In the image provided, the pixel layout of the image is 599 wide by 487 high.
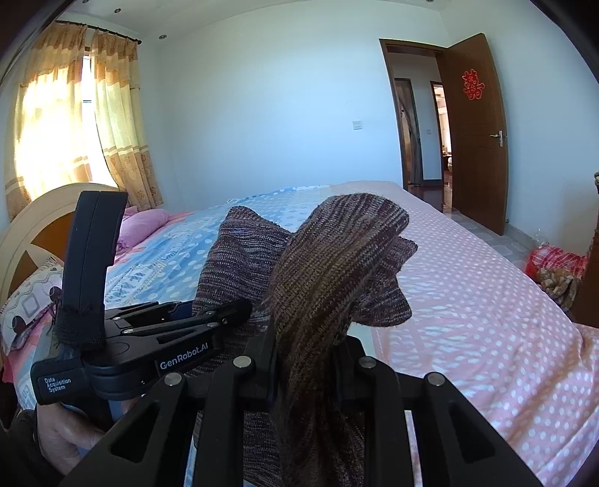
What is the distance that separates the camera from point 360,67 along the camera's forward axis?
1680 millimetres

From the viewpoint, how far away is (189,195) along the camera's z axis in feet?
7.759

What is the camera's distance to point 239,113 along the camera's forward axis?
1971 millimetres

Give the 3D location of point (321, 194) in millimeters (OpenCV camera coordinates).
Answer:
(99, -334, 1176)

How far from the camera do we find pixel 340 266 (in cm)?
10.1

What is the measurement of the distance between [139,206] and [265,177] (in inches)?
50.48

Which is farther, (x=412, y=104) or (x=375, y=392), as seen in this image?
(x=412, y=104)

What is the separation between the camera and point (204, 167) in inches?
87.51

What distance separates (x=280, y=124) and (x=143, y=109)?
1.480 metres

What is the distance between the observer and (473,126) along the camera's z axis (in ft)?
5.140

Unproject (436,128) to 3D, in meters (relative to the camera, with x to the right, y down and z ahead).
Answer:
(2.402, -2.318, 3.127)

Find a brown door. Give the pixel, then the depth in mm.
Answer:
(476,135), 1582 mm

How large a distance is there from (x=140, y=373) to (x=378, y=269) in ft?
0.426

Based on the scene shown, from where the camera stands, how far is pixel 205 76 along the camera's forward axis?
175.8 cm

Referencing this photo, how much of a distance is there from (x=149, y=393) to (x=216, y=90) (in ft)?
8.867

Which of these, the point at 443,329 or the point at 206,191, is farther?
the point at 206,191

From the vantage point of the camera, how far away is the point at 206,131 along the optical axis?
2.053m

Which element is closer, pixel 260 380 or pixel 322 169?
pixel 260 380
